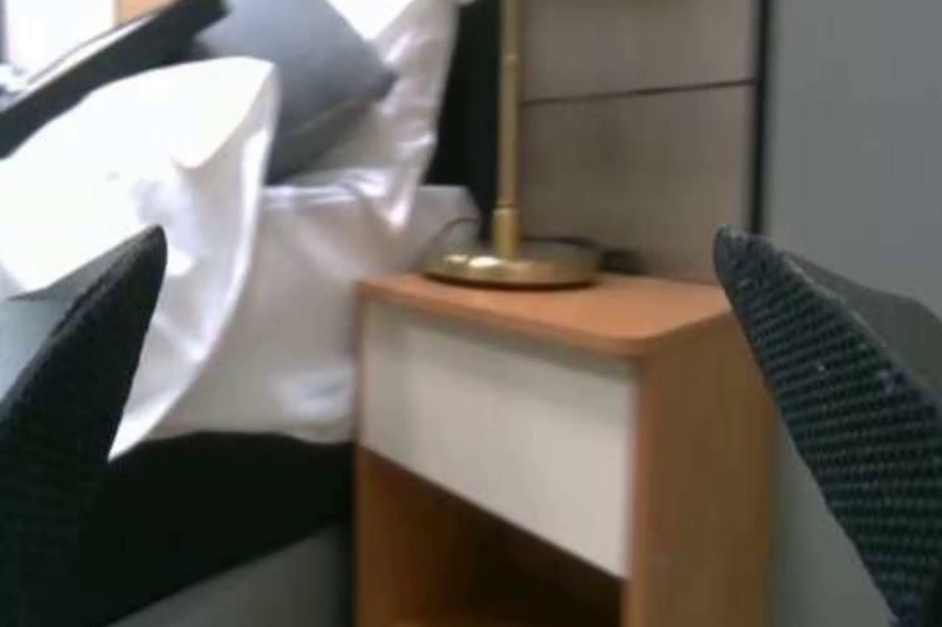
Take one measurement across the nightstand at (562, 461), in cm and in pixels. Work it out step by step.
Physical size: about 51.9 cm
Edge pixels: (357, 461), (771, 461)
Size in pixels = 771 - 357 = 414 px
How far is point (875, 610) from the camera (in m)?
0.712
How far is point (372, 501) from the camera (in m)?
0.860
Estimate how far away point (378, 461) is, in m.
0.859
